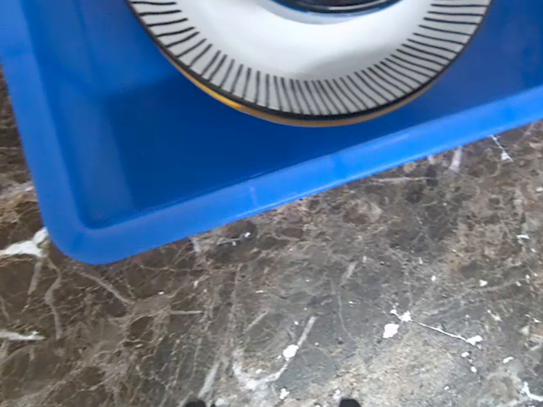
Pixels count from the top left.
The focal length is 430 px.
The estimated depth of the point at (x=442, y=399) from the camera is 27.4 cm.
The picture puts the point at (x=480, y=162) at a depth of 27.9 cm.
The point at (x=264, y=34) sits 21.9 cm from the camera.
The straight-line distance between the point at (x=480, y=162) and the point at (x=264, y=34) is 16.2 cm.
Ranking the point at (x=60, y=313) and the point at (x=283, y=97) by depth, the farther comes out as the point at (x=60, y=313).
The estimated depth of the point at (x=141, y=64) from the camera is 24.5 cm.
